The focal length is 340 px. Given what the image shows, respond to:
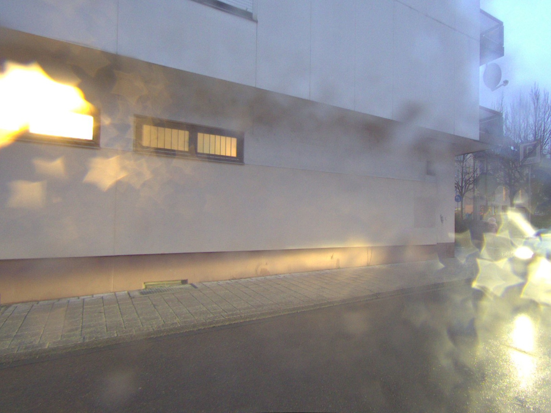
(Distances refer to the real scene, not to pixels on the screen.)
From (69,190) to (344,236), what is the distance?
6111 millimetres

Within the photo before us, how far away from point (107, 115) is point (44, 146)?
111 centimetres

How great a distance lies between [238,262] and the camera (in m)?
7.42

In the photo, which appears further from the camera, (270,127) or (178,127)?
(270,127)

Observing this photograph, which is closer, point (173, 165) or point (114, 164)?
point (114, 164)

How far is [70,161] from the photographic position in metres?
6.05

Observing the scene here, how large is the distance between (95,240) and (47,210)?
86 cm

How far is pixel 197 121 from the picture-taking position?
7.11 metres

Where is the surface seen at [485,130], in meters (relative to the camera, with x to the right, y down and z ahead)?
(6.86, -2.37, 10.65)

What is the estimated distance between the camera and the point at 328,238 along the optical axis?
8595mm

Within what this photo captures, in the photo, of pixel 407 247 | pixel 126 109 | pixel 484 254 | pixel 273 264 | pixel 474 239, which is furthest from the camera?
pixel 474 239

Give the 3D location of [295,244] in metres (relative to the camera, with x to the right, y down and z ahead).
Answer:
(0.50, 0.89, 8.11)

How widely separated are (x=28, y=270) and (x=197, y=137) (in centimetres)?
366

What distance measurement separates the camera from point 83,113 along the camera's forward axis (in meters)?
6.23

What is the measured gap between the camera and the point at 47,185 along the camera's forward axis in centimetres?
591

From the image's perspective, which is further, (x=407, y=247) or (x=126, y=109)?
(x=407, y=247)

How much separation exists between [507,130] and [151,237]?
13.1 m

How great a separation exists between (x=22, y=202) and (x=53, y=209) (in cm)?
41

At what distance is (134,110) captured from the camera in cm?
658

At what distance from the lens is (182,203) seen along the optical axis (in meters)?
6.90

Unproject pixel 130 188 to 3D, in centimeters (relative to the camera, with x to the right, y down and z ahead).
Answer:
(-267, -31, 647)

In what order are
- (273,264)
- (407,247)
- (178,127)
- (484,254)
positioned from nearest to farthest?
(178,127) → (273,264) → (407,247) → (484,254)

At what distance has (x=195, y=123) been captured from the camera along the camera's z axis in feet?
23.3
